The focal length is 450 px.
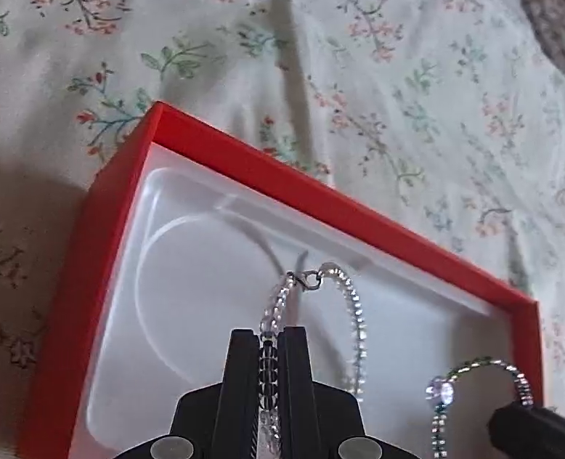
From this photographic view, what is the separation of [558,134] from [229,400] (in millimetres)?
479

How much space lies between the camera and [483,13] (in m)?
0.41

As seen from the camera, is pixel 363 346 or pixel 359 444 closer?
pixel 359 444

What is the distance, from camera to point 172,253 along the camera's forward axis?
151 millimetres

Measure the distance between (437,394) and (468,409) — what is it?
17 millimetres

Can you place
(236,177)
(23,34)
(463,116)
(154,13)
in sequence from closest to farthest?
(236,177) < (23,34) < (154,13) < (463,116)

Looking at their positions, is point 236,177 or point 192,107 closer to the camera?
point 236,177

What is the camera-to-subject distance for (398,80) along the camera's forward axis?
0.36 m

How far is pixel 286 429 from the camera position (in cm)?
8.8

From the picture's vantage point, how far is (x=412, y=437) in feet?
0.57

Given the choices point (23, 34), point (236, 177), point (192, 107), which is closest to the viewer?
point (236, 177)

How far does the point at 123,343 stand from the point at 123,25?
0.492 ft

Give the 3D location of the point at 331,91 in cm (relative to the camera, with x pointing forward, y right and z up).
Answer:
(28.4, 2.7, 7.5)

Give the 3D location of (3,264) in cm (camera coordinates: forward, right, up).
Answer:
(14.8, -8.5, -1.2)

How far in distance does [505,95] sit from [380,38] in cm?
14.2

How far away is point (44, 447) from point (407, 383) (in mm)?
121

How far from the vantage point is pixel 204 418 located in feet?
0.30

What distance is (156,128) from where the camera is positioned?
0.14 meters

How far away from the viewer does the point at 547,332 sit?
1.060ft

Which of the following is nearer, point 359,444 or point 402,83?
point 359,444

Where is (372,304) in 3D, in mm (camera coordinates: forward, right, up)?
(182, 31, -26)

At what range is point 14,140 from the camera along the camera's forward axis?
6.40 inches

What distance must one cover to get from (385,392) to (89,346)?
0.342 feet
